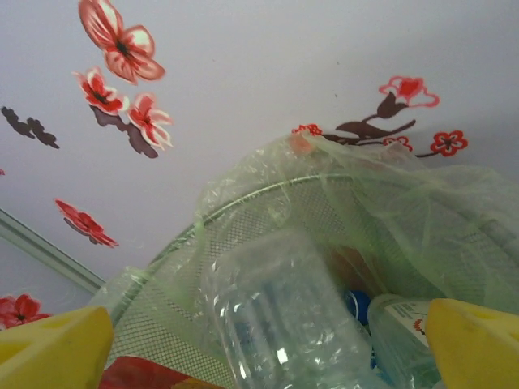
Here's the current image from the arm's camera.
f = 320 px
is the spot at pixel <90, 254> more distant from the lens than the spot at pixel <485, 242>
Yes.

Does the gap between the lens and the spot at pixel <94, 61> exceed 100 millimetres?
Yes.

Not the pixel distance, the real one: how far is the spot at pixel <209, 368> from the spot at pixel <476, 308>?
That's roughly 241 millimetres.

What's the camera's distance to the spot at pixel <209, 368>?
The depth is 266 millimetres.

